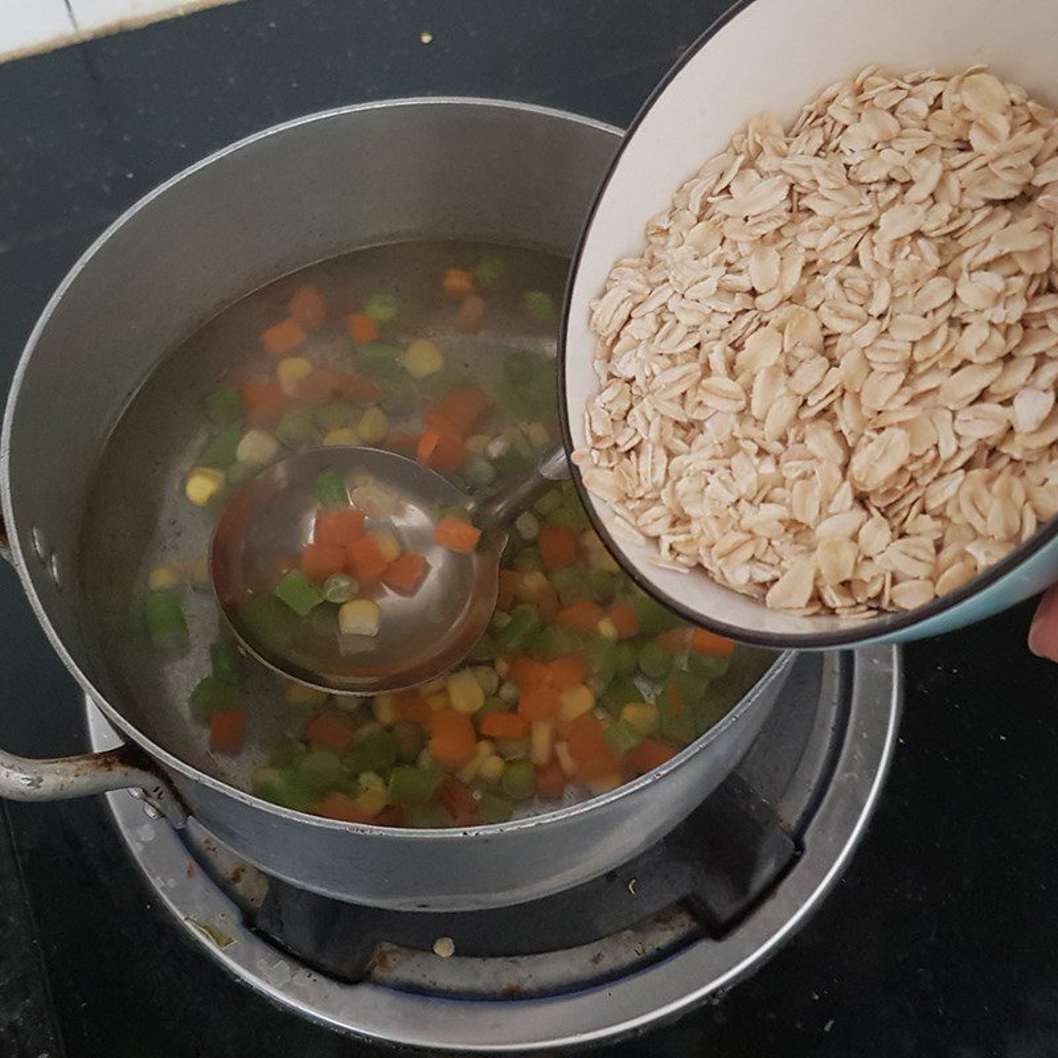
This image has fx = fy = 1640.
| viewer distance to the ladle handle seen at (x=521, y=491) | 48.4 centimetres |
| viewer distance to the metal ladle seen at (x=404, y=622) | 48.5 centimetres |
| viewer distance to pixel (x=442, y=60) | 53.7 centimetres |
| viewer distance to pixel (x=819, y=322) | 37.6 centimetres |
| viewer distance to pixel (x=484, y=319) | 54.0 centimetres |
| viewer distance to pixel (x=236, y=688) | 48.0 centimetres |
